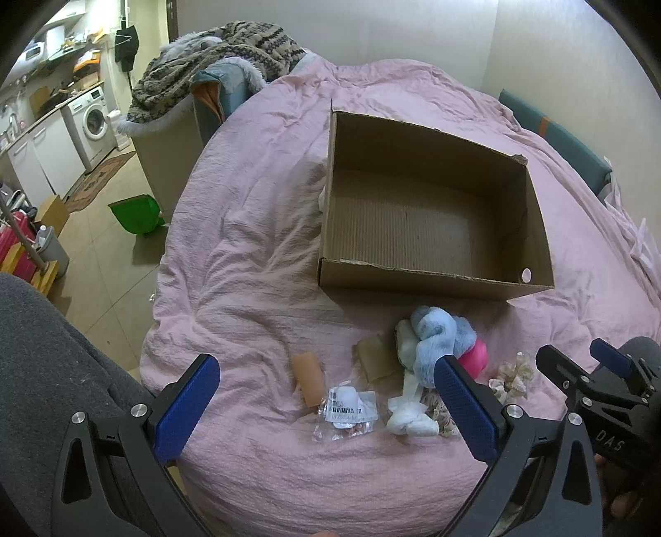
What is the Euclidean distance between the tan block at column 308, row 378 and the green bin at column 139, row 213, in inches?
42.3 in

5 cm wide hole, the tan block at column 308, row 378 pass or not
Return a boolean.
true

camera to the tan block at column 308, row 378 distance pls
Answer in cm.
22.4 cm

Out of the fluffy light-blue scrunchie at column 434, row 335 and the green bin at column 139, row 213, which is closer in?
the fluffy light-blue scrunchie

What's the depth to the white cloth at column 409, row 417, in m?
0.185 m

